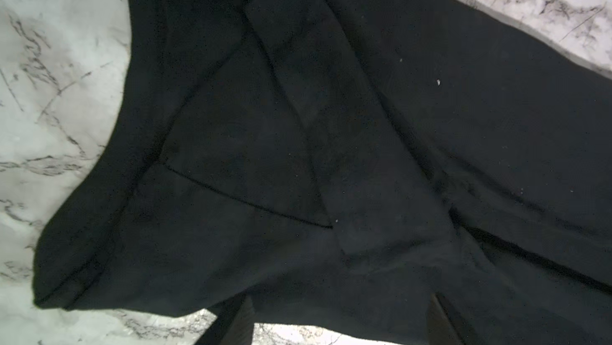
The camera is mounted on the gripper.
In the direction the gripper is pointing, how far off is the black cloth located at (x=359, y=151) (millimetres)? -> About 85 millimetres, forward only.
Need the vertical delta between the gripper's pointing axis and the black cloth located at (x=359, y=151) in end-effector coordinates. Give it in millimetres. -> Just 10 millimetres up.
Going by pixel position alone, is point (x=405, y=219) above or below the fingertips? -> In the frame, point (x=405, y=219) is above the fingertips.
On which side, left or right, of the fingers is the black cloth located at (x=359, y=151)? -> Easy: right.
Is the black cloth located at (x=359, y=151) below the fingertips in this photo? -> No.
